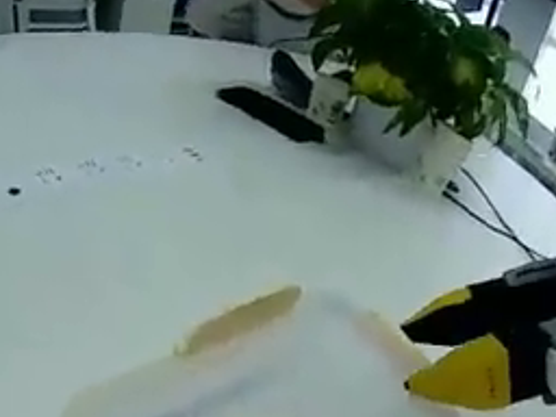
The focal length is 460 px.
* **the potted green plant seen at (413, 42) depth (from camera):** 61.7 centimetres
* **spatial distance the potted green plant seen at (413, 42) to the dark phone seen at (274, 116):** 24.5 centimetres
* **point (441, 239)–point (135, 211) distance:** 39.9 centimetres
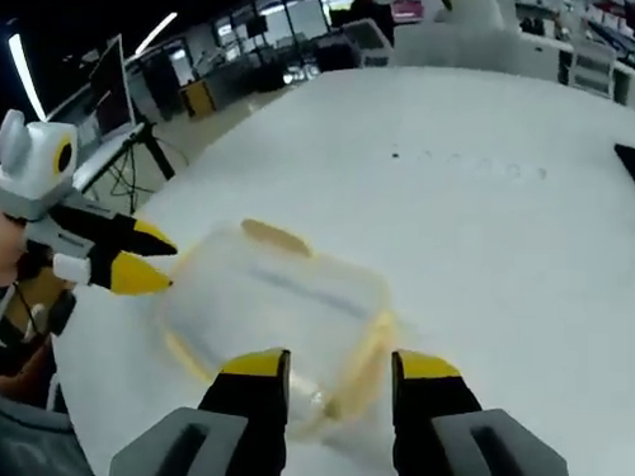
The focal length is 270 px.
* **the yellow latch seen at (274, 238) depth (from camera):** 30.5 centimetres
* **spatial distance the yellow latch seen at (274, 238) to point (485, 248):** 22.4 centimetres
* **point (211, 339)–point (287, 320) distance:** 8.1 centimetres
